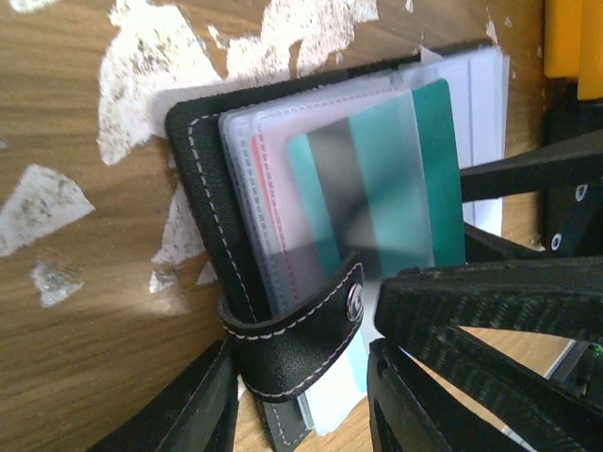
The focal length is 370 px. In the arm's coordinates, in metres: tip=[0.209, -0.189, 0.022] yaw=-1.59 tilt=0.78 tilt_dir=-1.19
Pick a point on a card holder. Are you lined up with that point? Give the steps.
Card holder: at (198, 188)
Where the gripper would land, going straight down: (303, 362)
Gap right in the image ≈ -0.022 m
Gap up in the image ≈ 0.046 m
Image right, in the arm's axes = (cos(yaw), sin(yaw)) = (cos(-1.59), sin(-1.59)) = (-0.019, -1.000)
Image up, in the arm's axes = (-sin(yaw), cos(yaw)) = (1.000, -0.019)
Move = gap right * image right + gap up * image up = -0.022 * (-0.019, -1.000) + 0.046 * (1.000, -0.019) = (0.046, 0.021) m
Target = tip + move = (0.209, -0.189) + (0.046, 0.021) = (0.255, -0.168) m
Distance to move = sqrt(0.046^2 + 0.021^2) = 0.051 m
Lined up (within 0.02 m)? 0.051 >= 0.02, so no
